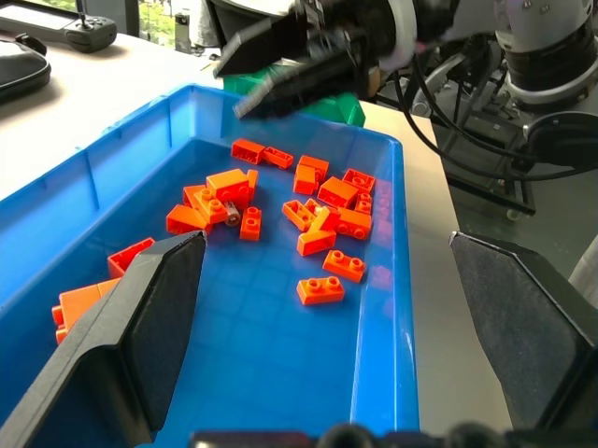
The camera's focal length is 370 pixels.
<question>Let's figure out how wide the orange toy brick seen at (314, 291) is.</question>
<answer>1.7 centimetres.</answer>
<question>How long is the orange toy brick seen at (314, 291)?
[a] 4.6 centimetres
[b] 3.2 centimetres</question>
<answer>[b]</answer>
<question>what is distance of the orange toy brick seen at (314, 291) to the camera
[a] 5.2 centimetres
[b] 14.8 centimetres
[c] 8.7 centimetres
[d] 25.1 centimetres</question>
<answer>[d]</answer>
